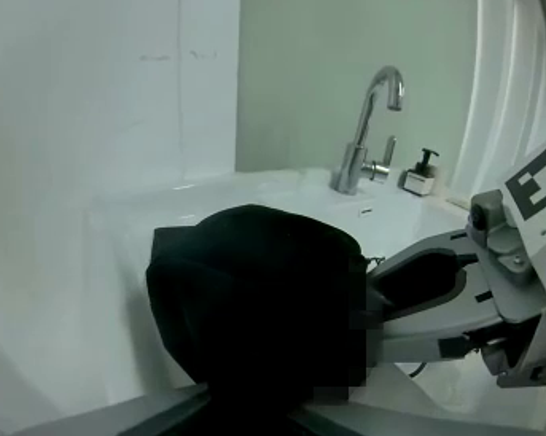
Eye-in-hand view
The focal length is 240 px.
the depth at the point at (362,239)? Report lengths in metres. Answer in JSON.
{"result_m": 0.529}

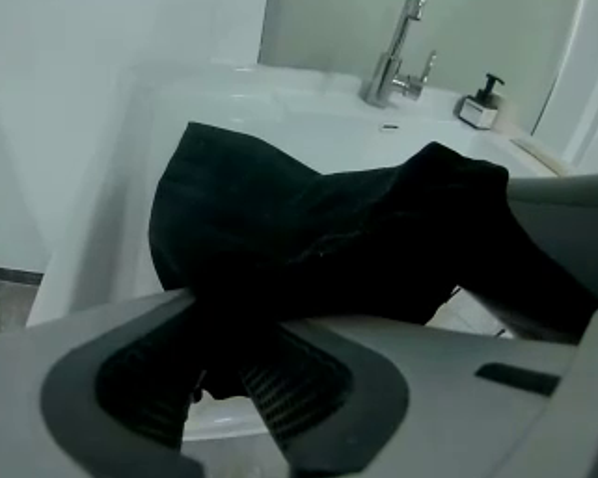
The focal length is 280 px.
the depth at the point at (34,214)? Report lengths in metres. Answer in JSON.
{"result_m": 0.547}

